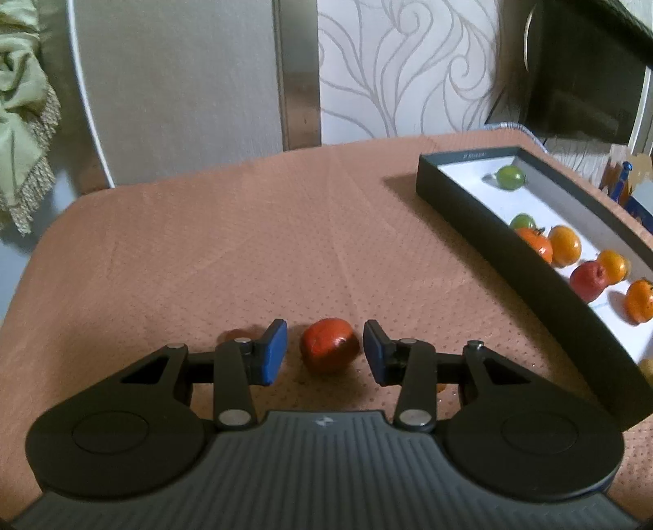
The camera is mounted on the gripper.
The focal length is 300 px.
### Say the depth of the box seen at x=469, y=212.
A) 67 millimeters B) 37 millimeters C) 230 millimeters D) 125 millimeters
C

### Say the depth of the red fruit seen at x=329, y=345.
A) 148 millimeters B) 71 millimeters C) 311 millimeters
A

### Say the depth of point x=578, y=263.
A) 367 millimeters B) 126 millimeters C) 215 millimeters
C

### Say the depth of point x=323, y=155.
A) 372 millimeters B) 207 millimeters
A

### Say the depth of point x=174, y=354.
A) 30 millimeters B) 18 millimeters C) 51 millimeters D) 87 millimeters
D

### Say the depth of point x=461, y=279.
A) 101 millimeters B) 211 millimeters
B

